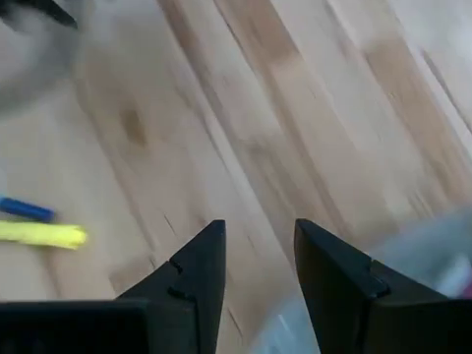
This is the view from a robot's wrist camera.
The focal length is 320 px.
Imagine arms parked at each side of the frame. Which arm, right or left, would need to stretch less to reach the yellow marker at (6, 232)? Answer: left
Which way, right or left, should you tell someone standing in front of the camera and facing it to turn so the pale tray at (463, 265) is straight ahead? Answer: left
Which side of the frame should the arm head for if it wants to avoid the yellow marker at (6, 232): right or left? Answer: right
